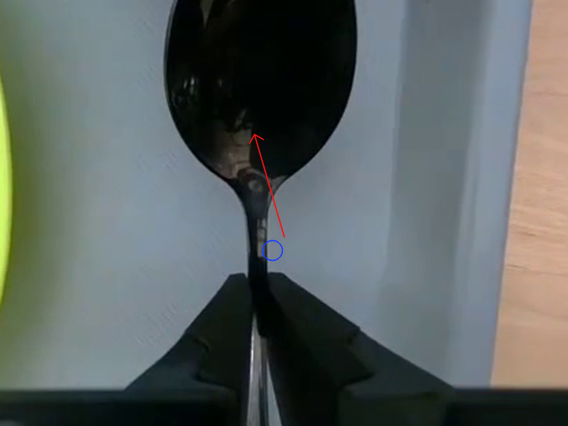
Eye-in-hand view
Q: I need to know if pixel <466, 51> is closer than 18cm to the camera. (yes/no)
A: yes
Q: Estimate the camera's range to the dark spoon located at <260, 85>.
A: 9.8cm
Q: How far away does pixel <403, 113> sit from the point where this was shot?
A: 11.8cm
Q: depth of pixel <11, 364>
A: 12.3cm
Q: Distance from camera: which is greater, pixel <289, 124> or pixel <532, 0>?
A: pixel <532, 0>
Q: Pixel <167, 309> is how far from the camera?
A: 11.9cm
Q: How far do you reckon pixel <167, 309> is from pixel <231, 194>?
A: 3.6cm
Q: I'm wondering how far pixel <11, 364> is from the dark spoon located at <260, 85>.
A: 10.9cm
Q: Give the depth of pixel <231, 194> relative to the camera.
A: 11.8cm
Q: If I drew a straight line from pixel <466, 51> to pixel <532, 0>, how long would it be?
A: 2.5cm
